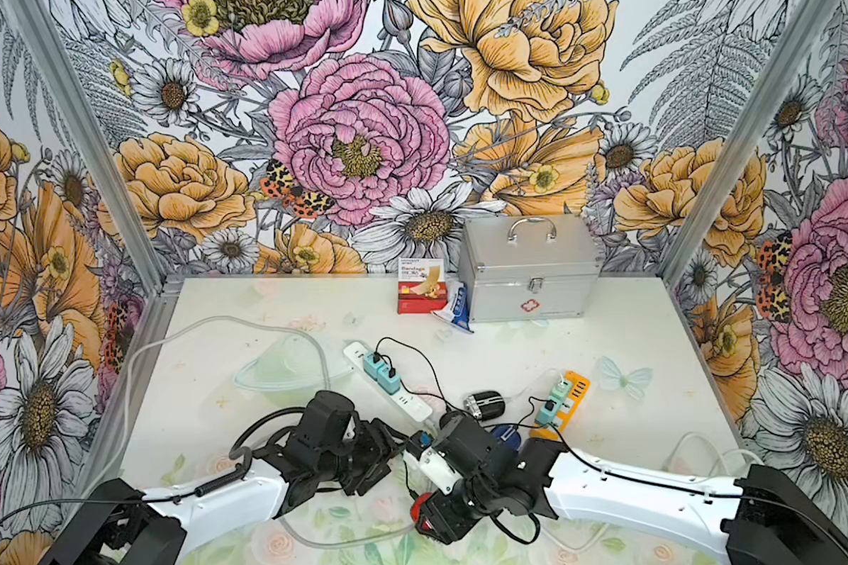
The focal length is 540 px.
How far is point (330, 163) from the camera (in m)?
1.049
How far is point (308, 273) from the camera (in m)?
1.277
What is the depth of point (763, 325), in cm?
97.4
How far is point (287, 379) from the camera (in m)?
1.065
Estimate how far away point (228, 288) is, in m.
1.235
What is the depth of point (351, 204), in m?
1.127
